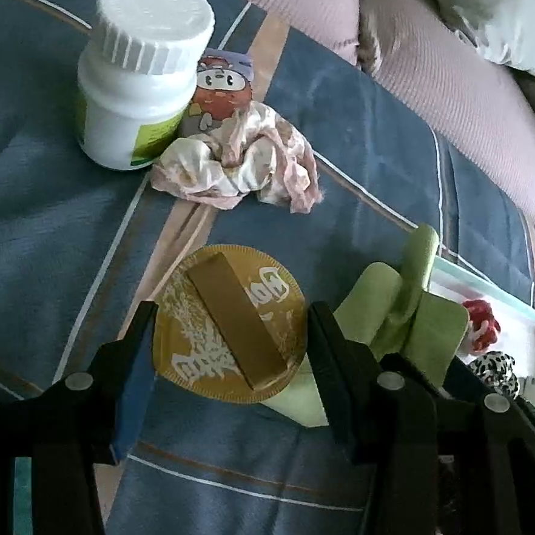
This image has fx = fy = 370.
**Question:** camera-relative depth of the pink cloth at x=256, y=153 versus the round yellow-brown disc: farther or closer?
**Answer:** Farther

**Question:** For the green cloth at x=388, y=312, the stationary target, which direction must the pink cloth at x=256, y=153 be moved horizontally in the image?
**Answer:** Right

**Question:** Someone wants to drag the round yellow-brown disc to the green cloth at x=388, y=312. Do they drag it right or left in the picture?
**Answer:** Right

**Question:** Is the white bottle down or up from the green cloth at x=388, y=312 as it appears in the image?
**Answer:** Up

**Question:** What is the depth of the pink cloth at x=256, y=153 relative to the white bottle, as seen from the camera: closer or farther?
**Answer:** Farther

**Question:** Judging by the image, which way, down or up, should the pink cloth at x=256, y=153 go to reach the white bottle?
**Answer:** Up

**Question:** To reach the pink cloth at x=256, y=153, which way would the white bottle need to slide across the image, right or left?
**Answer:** Right

